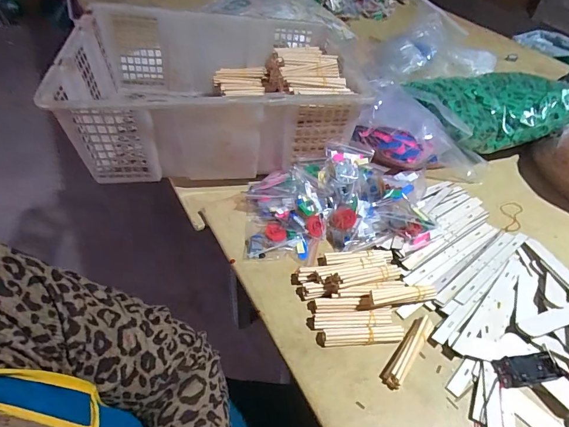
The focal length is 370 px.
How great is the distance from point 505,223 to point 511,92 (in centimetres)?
27.8

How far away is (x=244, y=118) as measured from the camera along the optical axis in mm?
529

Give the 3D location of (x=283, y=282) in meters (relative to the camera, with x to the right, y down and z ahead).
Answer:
(-0.001, 0.098, 0.519)

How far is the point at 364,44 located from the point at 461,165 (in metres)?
0.410

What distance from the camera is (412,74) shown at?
0.855 m

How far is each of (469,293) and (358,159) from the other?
0.263m

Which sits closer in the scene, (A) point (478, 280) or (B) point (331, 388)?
(B) point (331, 388)

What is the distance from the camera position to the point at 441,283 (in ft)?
1.713

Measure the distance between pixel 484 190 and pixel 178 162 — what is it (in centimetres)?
55.2

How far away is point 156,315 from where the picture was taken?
33.9 cm

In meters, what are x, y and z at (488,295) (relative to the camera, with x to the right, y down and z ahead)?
(0.284, 0.114, 0.509)

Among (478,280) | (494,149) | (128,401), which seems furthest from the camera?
(494,149)

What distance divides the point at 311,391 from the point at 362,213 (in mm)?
270

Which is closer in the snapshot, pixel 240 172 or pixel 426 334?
pixel 426 334

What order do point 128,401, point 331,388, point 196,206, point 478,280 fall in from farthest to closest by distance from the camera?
point 196,206 → point 478,280 → point 331,388 → point 128,401

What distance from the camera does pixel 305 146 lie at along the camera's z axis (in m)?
0.614

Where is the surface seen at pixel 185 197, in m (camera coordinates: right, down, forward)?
(-0.173, -0.027, 0.635)

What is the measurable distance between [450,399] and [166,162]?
1.762 ft

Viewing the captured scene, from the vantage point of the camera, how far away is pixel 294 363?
17.45 inches

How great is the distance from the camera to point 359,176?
603 mm

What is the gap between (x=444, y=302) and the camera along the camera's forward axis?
499 millimetres

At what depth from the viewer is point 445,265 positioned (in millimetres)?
539
